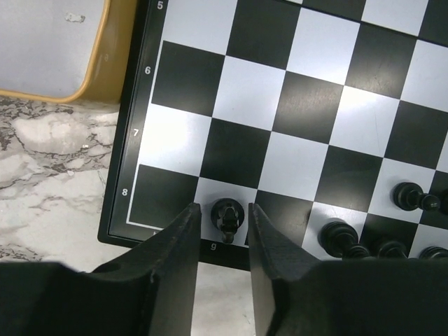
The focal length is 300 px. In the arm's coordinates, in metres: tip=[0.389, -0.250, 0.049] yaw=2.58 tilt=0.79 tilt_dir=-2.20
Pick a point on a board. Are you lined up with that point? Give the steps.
Board: pixel (306, 103)
Where the gripper would land, going straight down: (223, 208)
Gap right in the picture ≈ 0.043 m
Gap up in the picture ≈ 0.053 m
Picture right, in the arm's axes = (cos(yaw), sin(yaw)) = (cos(2.58), sin(2.58)) = (-0.846, 0.533)
Picture up, in the arm's axes = (-sin(yaw), cos(yaw)) = (-0.533, -0.846)
Move = gap right × picture right + gap up × picture up = 0.043 × (-0.846, 0.533) + 0.053 × (-0.533, -0.846) = (-0.065, -0.022) m
Goal = tip + move = (0.389, -0.250) + (-0.065, -0.022) = (0.324, -0.272) m
Distance to move = √((-0.065)² + (-0.022)²) = 0.069 m
Lined up (within 0.02 m)? 0.069 ≥ 0.02, so no
